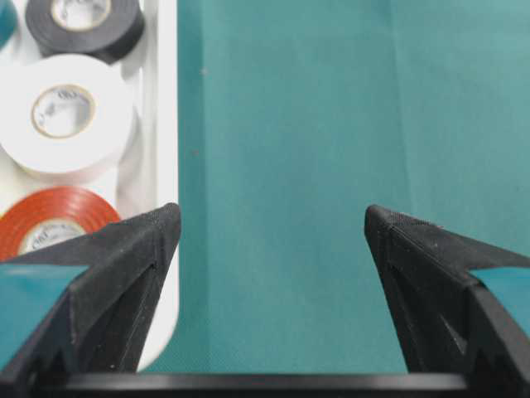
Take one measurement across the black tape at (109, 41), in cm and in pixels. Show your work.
Actual span ≈ 6.7 cm
Edges: (30, 31), (142, 31)
Span in pixels = 142 − 30 = 112 px
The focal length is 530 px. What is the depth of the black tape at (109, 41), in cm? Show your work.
Depth = focal length × actual span / span in pixels = 530 × 6.7 / 112 = 31.7 cm
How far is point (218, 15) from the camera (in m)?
0.350
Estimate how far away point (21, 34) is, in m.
0.343
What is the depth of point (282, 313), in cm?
27.7
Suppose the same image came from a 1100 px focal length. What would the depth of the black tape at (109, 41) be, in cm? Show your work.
Depth = focal length × actual span / span in pixels = 1100 × 6.7 / 112 = 65.8 cm
